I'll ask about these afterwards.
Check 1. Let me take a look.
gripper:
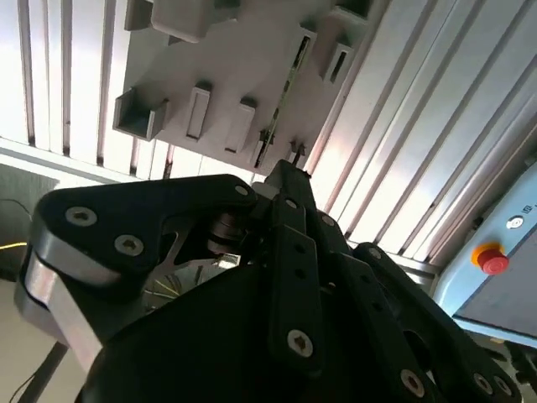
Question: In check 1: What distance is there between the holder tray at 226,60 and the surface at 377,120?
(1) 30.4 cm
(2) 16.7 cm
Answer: (2) 16.7 cm

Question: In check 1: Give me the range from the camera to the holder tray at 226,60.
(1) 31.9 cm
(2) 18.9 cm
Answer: (1) 31.9 cm

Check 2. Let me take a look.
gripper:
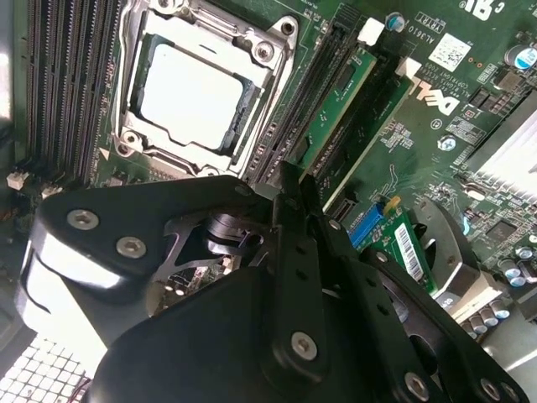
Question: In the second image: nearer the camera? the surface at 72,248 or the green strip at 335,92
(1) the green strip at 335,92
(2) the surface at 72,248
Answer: (2) the surface at 72,248

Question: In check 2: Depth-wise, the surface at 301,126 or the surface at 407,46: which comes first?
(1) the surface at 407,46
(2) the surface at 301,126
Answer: (1) the surface at 407,46

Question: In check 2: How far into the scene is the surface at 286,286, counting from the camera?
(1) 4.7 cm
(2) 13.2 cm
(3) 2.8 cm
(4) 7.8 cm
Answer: (4) 7.8 cm

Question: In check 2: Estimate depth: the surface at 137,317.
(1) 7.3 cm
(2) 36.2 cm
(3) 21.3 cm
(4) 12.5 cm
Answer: (1) 7.3 cm

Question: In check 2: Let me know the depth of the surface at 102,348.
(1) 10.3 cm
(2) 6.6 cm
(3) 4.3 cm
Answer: (2) 6.6 cm

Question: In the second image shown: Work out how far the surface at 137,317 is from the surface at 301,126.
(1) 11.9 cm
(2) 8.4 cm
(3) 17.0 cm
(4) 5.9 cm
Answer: (1) 11.9 cm

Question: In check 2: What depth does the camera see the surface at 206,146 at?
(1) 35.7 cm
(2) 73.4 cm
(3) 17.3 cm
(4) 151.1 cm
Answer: (3) 17.3 cm

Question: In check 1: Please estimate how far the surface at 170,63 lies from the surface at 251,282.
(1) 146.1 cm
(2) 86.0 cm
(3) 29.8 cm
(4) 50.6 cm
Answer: (3) 29.8 cm

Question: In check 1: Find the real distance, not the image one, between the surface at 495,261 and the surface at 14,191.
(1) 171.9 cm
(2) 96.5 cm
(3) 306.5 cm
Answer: (1) 171.9 cm

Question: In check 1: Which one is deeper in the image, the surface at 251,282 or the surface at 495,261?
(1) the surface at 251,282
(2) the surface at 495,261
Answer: (2) the surface at 495,261

